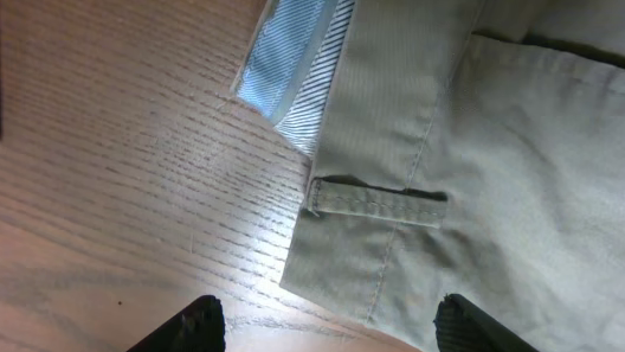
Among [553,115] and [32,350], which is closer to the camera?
[553,115]

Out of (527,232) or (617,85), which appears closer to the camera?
(617,85)

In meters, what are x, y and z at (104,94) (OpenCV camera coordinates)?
(-0.087, -0.034, 0.165)

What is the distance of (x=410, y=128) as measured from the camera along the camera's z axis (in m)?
0.165

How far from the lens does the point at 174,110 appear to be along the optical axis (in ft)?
0.547

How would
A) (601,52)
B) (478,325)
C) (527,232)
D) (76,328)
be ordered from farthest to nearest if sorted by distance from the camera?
(76,328) > (527,232) > (601,52) > (478,325)

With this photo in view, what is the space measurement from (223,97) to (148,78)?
31 mm

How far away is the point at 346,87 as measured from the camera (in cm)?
15.9

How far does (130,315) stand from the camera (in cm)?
21.6

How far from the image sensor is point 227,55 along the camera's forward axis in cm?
15.6

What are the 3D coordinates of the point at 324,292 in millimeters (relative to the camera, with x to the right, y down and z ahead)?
(7, 62, 205)

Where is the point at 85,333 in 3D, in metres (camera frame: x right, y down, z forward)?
(-0.129, 0.090, 0.223)

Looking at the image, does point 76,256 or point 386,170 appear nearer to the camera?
point 386,170

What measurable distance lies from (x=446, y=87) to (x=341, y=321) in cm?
13.7

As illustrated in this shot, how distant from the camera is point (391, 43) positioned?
15.1 cm

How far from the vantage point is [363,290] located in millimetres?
204

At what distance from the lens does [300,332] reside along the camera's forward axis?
0.715ft

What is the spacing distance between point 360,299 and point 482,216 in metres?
0.077

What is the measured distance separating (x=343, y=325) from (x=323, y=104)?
12.6 centimetres

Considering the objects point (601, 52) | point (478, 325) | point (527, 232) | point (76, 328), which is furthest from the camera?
point (76, 328)

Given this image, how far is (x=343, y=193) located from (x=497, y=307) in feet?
0.366

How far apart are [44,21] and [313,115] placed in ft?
0.362

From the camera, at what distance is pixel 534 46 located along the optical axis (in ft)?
0.491
